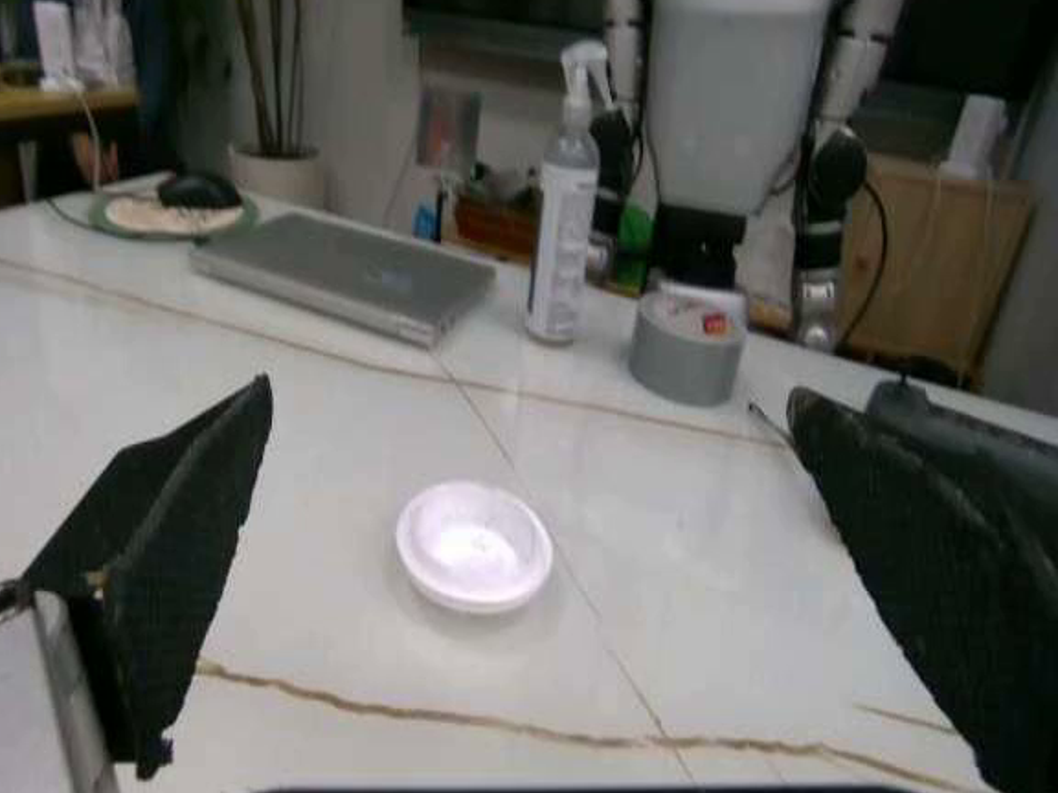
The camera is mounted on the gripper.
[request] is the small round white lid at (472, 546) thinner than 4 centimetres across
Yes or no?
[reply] No
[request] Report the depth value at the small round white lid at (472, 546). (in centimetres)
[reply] It's about 37.9 centimetres away.
